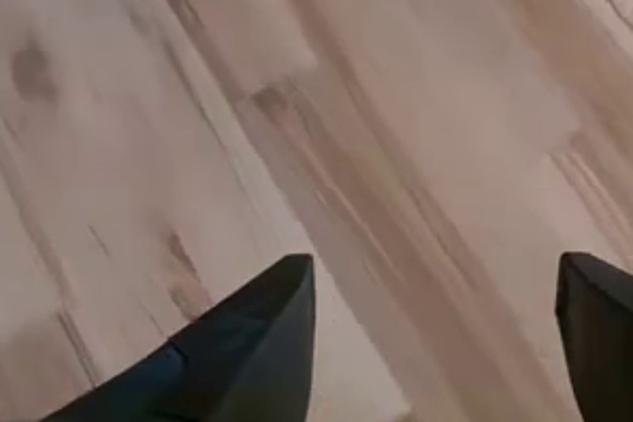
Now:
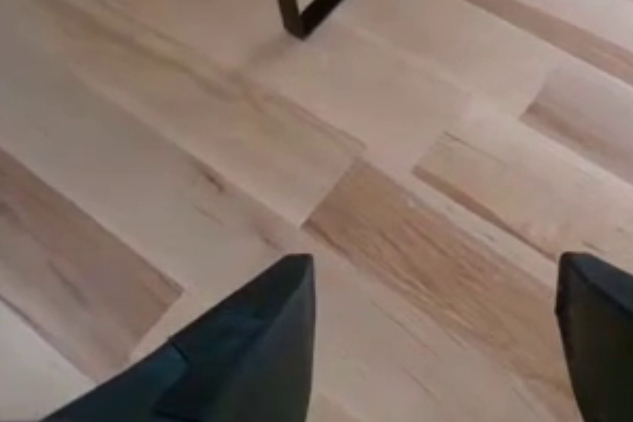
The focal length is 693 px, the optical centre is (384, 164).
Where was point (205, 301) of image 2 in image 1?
out of view
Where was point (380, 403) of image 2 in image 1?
[459, 64]
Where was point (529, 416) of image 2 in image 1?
[562, 113]
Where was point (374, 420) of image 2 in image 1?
[450, 72]
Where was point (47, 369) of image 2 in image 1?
out of view
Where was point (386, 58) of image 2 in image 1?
out of view
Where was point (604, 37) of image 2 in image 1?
out of view
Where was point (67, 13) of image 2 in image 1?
out of view
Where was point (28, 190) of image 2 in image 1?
out of view
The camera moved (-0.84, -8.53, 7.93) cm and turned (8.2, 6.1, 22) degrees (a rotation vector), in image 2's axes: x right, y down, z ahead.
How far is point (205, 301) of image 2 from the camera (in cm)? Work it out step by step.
Match in image 1: out of view, so can't triangulate
Estimated depth ≈ 25.3 cm
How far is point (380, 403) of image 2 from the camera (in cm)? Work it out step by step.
Match in image 1: (459, 64)
Lens distortion: small
Without the rotation = (459, 64) rotated by (-8.2, -6.1, -22) degrees = (363, 155)
Parallax in y = 155 − 403 = -248 px
Pixels from centre = 155 − 164 = -9 px
Depth = (focal length × move down − pixels from centre × move ahead) ÷ parallax = (693 × (-8.53) − (-9) × 7.93) ÷ (-248) = (-5911.29 − (-71.37)) ÷ (-248) = -5839.92 ÷ (-248) = 23.5 cm
